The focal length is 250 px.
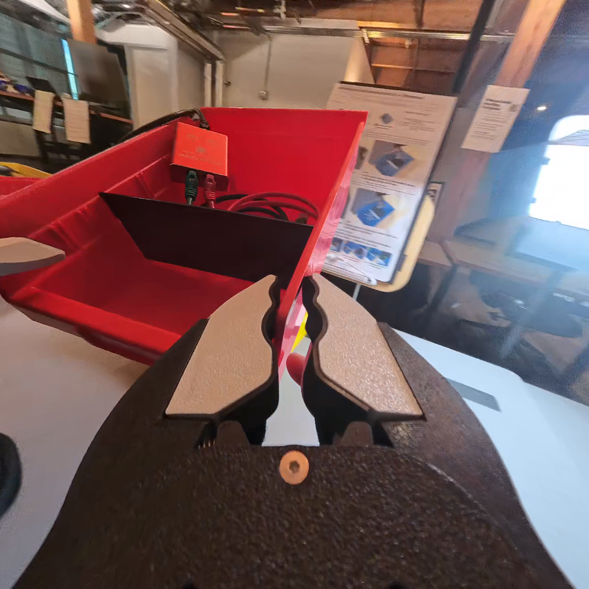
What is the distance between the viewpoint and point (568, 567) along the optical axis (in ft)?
0.956

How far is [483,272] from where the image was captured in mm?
1518

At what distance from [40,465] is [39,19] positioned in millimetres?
6968

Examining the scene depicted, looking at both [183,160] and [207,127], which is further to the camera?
[207,127]

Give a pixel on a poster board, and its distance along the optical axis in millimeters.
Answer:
(382,191), 567 millimeters

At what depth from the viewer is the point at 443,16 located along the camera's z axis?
3177 mm

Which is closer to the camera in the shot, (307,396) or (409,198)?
(307,396)

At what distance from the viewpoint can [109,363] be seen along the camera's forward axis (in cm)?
42.6

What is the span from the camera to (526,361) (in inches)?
79.29

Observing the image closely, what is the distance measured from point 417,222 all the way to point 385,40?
6.004m

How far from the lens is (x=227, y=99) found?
4.591 m

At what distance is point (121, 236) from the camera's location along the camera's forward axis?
233 mm

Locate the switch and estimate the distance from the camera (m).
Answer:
[201, 150], 0.264 m

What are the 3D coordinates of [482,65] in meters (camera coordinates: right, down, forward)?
(2.467, -2.998, 3.239)

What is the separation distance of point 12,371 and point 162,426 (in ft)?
1.703

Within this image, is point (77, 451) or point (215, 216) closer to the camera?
point (215, 216)

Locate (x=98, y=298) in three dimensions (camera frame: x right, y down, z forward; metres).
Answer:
(-0.175, 0.004, 0.221)

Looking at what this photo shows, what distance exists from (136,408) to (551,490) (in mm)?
588

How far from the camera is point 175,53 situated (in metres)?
4.019
